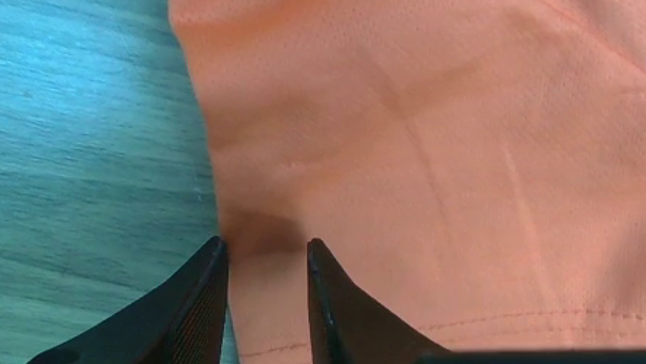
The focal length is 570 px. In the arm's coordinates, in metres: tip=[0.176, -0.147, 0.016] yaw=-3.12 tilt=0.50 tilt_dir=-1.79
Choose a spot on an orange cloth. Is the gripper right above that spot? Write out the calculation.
Orange cloth: pixel (466, 40)
Where the gripper would land: (260, 240)
Gap right in the image: about 0.051 m
Gap up in the image: about 0.053 m
Image right, in the arm's axes = (cos(yaw), sin(yaw)) = (cos(-3.12), sin(-3.12)) = (-1.000, -0.022)
Image up, in the arm's axes = (-sin(yaw), cos(yaw)) = (0.022, -1.000)
Move = gap right * image right + gap up * image up = 0.051 * (-1.000, -0.022) + 0.053 * (0.022, -1.000) = (-0.050, -0.054) m
Goal = tip + move = (0.176, -0.147) + (-0.050, -0.054) = (0.126, -0.201) m
Length of the move = sqrt((-0.050)^2 + (-0.054)^2) = 0.074 m
Lined up (within 0.02 m)? 0.074 >= 0.02, so no
